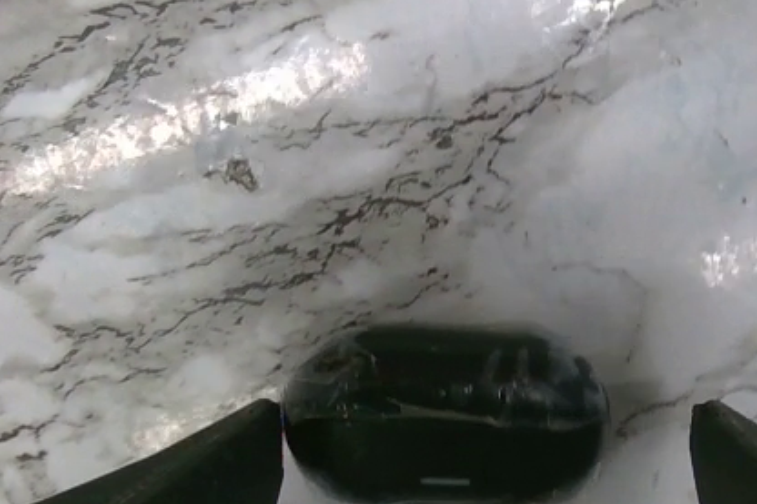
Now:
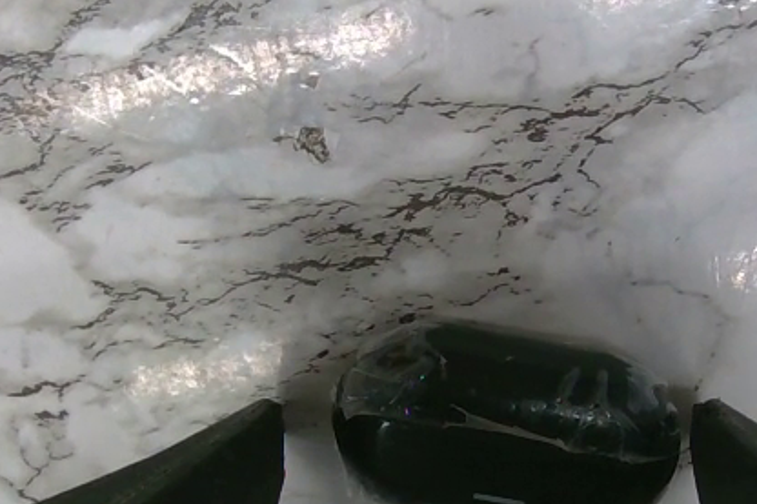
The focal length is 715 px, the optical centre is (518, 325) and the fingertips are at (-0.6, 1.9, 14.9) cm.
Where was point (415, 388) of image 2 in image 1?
[351, 387]
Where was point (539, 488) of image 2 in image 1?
[479, 465]
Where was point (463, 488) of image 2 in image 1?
[410, 475]
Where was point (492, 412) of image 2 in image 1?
[424, 399]
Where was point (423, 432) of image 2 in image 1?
[365, 427]
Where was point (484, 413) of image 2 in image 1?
[417, 401]
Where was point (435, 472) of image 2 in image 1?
[387, 461]
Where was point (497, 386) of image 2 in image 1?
[426, 376]
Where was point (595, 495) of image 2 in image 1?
[532, 465]
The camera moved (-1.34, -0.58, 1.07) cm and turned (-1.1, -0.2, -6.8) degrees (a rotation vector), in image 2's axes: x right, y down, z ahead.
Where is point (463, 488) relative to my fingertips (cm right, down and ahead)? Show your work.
In image 1: (410, 475)
Lens distortion: small
Corrected for the turn = (410, 475) rotated by (1.1, 0.2, 6.8) degrees = (397, 447)
Shift in x = 397 - 463 = -66 px
Pixels from centre = 397 - 518 = -121 px
Depth = (focal length * move right - pixels from centre * move ahead) / shift = (715 * (-1.34) - (-121) * 1.07) / (-66) = (-958.1 - (-129.47)) / (-66) = -828.63 / (-66) = 12.6 cm
Right of the camera = (x - centre x) * depth / focal length = (463 - 518) * 12.6 / 715 = -1.0 cm
Down from the camera = (y - centre y) * depth / focal length = (488 - 325) * 12.6 / 715 = 2.9 cm
From the fingertips = (right, down, depth) - fingertips = (-1.0, 2.9, 12.6) - (-0.6, 1.9, 14.9) = (-0.4, 1.0, -2.3) cm
Between the fingers? maybe
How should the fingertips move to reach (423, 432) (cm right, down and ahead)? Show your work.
In image 1: (365, 427)
Lens distortion: small
Corrected for the turn = (365, 427) rotated by (1.1, 0.2, 6.8) degrees = (358, 394)
Shift in x = 358 - 423 = -65 px
Pixels from centre = 358 - 518 = -160 px
Depth = (focal length * move right - pixels from centre * move ahead) / shift = (715 * (-1.34) - (-160) * 1.07) / (-65) = (-958.1 - (-171.2)) / (-65) = -786.9 / (-65) = 12.1 cm
Right of the camera = (x - centre x) * depth / focal length = (423 - 518) * 12.1 / 715 = -1.6 cm
Down from the camera = (y - centre y) * depth / focal length = (432 - 325) * 12.1 / 715 = 1.8 cm
From the fingertips = (right, down, depth) - fingertips = (-1.6, 1.8, 12.1) - (-0.6, 1.9, 14.9) = (-1.0, -0.1, -2.8) cm
Between the fingers? no
